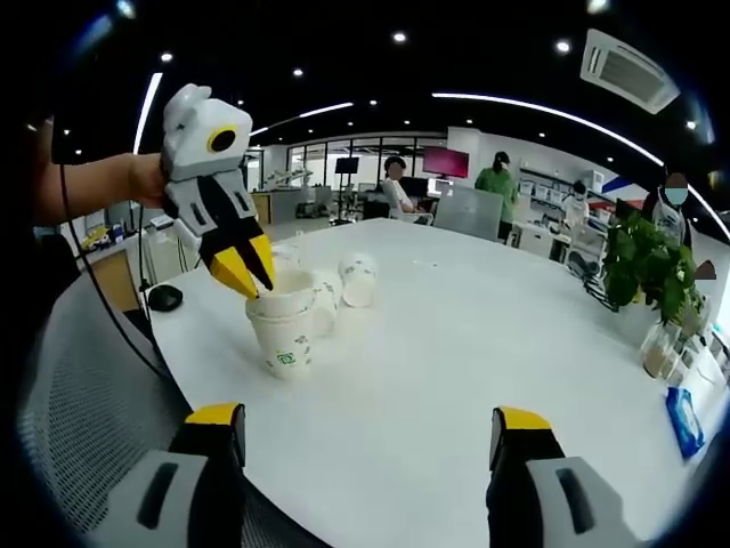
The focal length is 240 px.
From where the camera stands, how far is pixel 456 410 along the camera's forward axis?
0.229 metres

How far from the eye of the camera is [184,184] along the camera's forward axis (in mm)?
162

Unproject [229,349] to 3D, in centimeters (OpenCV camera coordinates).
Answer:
(-19.9, 10.6, 30.6)

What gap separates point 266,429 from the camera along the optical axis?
19.6 centimetres

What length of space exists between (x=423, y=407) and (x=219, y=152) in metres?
0.335

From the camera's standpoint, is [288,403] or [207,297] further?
[207,297]

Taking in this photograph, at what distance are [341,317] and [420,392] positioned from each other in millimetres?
184

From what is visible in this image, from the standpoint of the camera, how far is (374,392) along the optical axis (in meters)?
0.259

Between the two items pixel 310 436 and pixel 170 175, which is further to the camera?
pixel 310 436

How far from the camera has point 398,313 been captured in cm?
41.6

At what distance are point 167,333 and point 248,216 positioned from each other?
30.0cm

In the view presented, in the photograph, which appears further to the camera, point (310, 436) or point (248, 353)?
point (248, 353)

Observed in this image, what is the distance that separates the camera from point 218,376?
25.5cm

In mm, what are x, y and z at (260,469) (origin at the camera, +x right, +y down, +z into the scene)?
(-95, 175, 152)

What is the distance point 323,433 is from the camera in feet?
0.665

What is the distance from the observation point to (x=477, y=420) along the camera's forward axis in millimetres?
212

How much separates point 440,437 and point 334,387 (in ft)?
0.443
